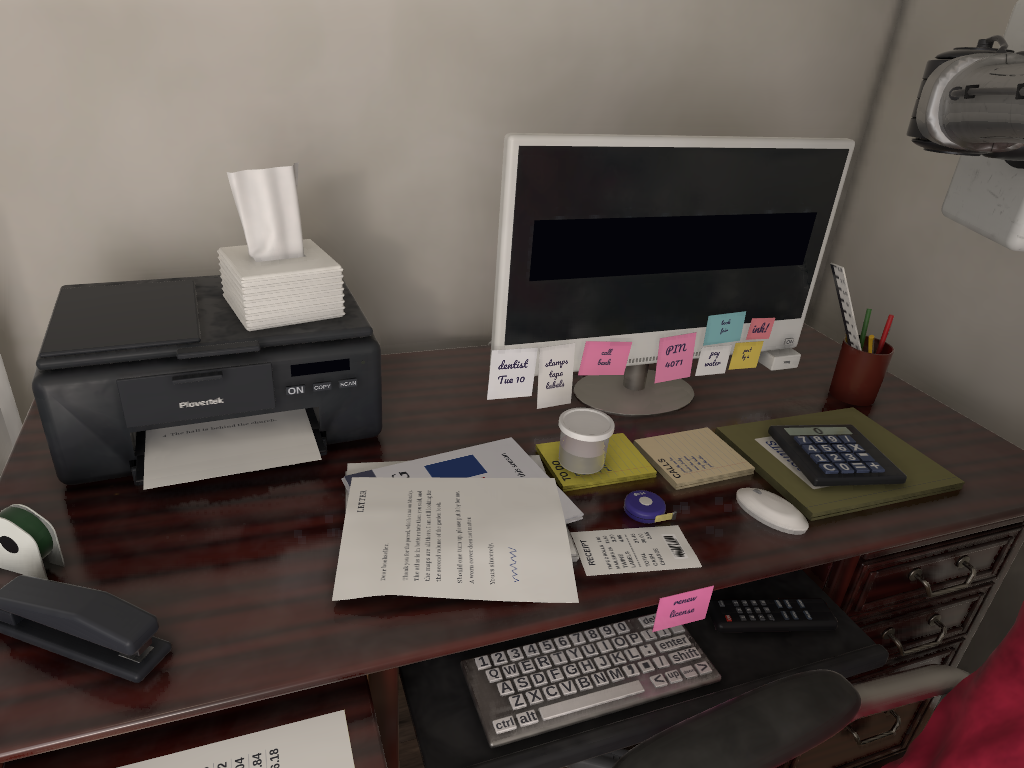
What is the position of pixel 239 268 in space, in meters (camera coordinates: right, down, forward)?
(-0.365, -0.155, 0.944)

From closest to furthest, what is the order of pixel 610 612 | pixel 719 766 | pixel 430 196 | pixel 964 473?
pixel 719 766 < pixel 610 612 < pixel 964 473 < pixel 430 196

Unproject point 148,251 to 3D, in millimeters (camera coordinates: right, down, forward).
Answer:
(-655, -239, 1269)

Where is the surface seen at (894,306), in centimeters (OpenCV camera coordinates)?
(90.5, -18.3, 166.8)

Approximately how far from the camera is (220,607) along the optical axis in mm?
768

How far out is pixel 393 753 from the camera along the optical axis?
845 millimetres

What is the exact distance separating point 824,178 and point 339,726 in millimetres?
1039

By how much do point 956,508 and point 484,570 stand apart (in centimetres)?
71.2

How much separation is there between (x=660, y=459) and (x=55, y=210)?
108.2cm

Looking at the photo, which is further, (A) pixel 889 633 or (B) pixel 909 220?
(B) pixel 909 220

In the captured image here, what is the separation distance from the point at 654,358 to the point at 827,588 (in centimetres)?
43.3

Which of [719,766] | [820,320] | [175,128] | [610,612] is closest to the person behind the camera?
[719,766]

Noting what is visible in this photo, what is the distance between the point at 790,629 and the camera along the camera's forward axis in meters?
0.935

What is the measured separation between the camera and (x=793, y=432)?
3.705 ft

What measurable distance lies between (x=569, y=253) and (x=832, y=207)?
1.552ft

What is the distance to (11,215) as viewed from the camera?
1.171m

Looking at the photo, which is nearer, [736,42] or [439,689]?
[439,689]

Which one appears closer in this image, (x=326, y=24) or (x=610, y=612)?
(x=610, y=612)

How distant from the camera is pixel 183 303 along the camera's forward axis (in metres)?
1.007

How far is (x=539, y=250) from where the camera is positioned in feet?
3.312

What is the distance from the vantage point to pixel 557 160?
95.6cm

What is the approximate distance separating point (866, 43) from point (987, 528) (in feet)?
3.640

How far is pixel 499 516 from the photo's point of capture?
35.65 inches
